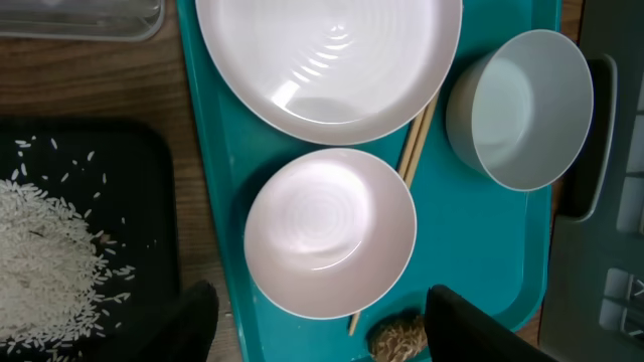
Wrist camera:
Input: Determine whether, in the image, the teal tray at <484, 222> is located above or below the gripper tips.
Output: The teal tray at <484, 222> appears above the gripper tips in the image.
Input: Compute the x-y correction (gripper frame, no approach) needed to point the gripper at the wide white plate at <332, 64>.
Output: The gripper should go 0.7 centimeters to the right and 4.4 centimeters up.
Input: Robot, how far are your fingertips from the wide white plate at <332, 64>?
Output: Something like 18.7 centimeters.
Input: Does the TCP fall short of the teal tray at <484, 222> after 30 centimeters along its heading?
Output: No
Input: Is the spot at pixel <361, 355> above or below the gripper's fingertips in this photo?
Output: The spot at pixel <361, 355> appears below the gripper's fingertips in the photo.
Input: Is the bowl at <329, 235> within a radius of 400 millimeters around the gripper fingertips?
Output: Yes
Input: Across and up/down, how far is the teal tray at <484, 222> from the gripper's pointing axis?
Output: In the gripper frame, pointing the fingers straight at the teal tray at <484, 222> calls for a shift of 15.4 centimeters to the right and 9.9 centimeters down.
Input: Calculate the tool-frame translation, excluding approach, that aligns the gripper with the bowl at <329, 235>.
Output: The in-plane displacement from the gripper axis to the bowl at <329, 235> amounts to 0.5 centimeters to the right and 8.0 centimeters down.
